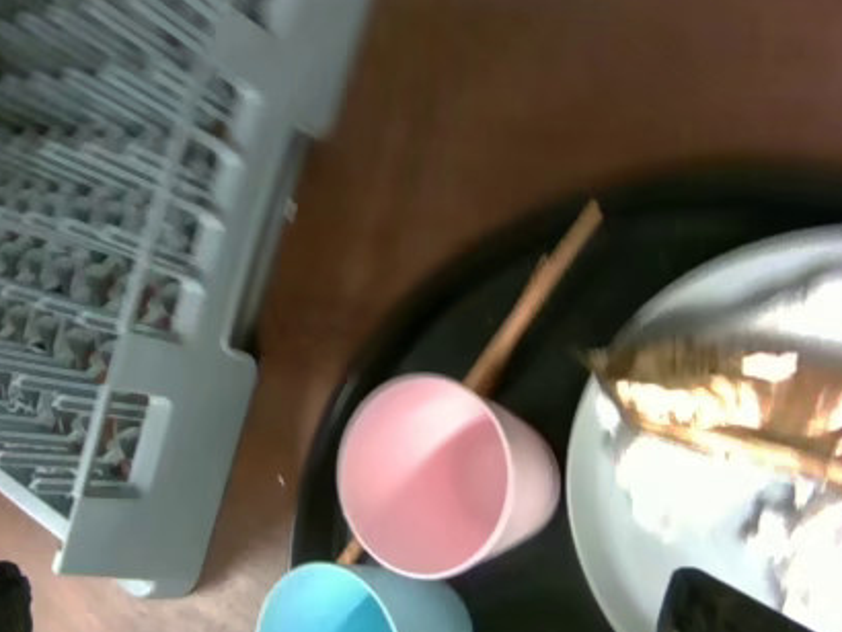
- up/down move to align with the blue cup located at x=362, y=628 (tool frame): Down by 7 in.
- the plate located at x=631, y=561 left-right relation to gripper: Right.
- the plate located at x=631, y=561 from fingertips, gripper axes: Right by 5 in, down by 5 in, forward by 6 in.
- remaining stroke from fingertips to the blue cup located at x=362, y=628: 7 in.
